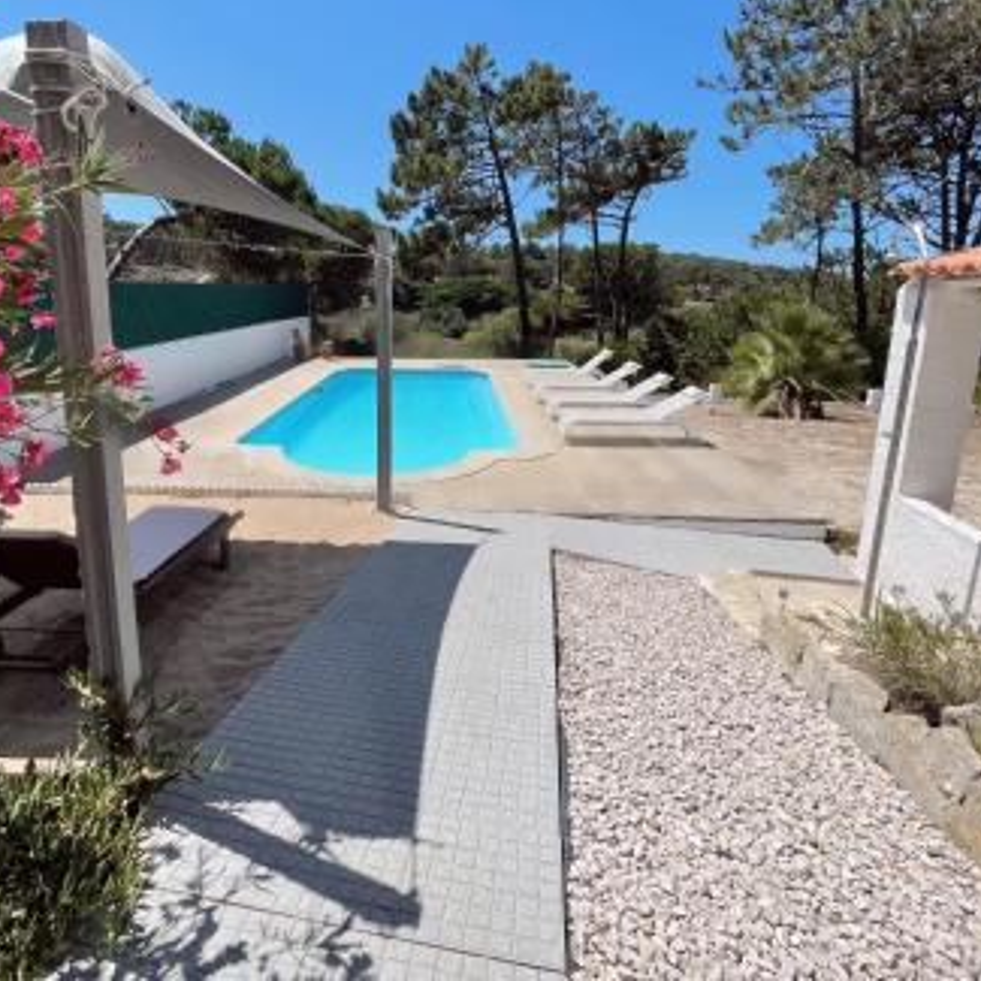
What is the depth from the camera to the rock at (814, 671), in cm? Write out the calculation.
Opposite edges: (814, 647), (811, 699)
Real size across the line of sight ≈ 29.9 cm
Apparent size = √((814 - 811)² + (699 - 647)²) = 52 px
Focal length ≈ 700 px
Depth = focal length · real size / apparent size = 700 · 29.9 / 52 = 402.5 cm
